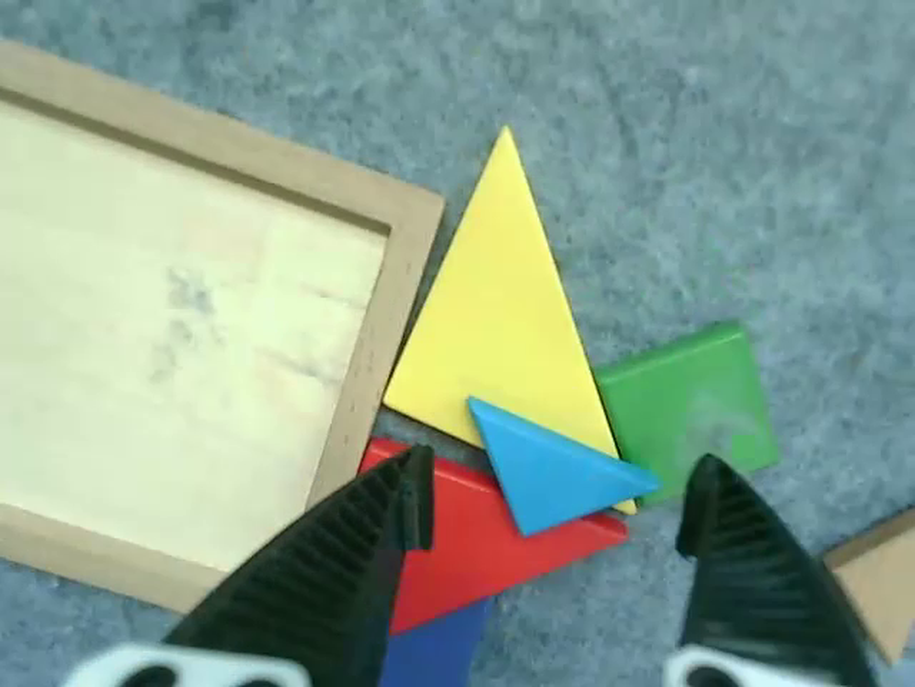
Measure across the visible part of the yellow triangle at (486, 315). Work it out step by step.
Physical size ≈ 3.7 cm
Endpoints: (407, 342), (562, 291)
Apparent size = √((562 - 407)² + (342 - 291)²) = 163 px
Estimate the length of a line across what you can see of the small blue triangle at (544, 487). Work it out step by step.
Physical size ≈ 2.4 cm
Endpoints: (525, 534), (565, 438)
Apparent size = √((565 - 525)² + (534 - 438)²) = 104 px
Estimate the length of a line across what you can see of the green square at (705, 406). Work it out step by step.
Physical size ≈ 3.5 cm
Endpoints: (615, 438), (761, 388)
Apparent size = √((761 - 615)² + (438 - 388)²) = 154 px
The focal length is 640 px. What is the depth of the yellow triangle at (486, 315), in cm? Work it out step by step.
Distance = focal length · physical size / apparent size = 640 · 3.7 / 163 = 14.5 cm
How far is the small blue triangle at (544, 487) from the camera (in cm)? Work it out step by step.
Distance = focal length · physical size / apparent size = 640 · 2.4 / 104 = 14.8 cm
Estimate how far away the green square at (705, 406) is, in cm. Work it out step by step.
Distance = focal length · physical size / apparent size = 640 · 3.5 / 154 = 14.5 cm
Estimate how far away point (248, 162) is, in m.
0.14
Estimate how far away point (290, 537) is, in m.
0.10
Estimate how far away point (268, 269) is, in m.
0.15
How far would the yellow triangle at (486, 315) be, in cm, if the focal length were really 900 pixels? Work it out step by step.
Distance = focal length · physical size / apparent size = 900 · 3.7 / 163 = 20.4 cm
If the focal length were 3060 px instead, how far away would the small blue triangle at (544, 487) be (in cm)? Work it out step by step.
Distance = focal length · physical size / apparent size = 3060 · 2.4 / 104 = 70.6 cm
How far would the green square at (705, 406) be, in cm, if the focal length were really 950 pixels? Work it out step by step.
Distance = focal length · physical size / apparent size = 950 · 3.5 / 154 = 21.6 cm
